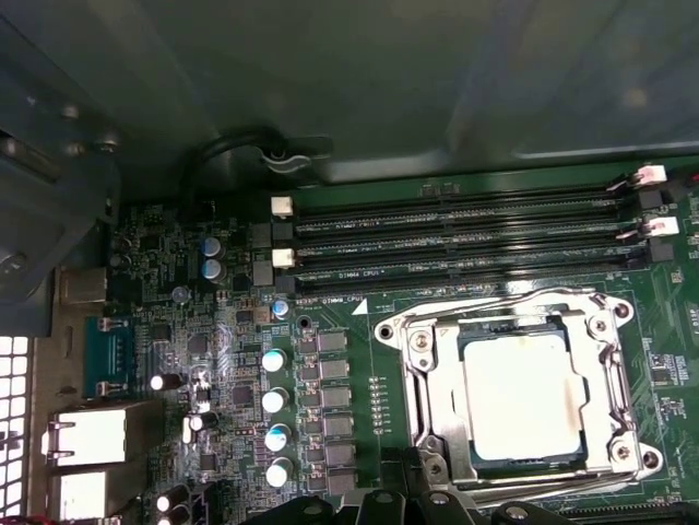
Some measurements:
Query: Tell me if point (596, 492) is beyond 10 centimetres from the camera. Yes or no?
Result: Yes
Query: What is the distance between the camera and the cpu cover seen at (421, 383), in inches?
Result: 6.4
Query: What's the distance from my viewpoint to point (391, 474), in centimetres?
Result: 12.2
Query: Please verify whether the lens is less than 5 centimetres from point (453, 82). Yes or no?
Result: No
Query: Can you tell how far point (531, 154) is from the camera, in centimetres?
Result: 17.6
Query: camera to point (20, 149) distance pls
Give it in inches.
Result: 4.0
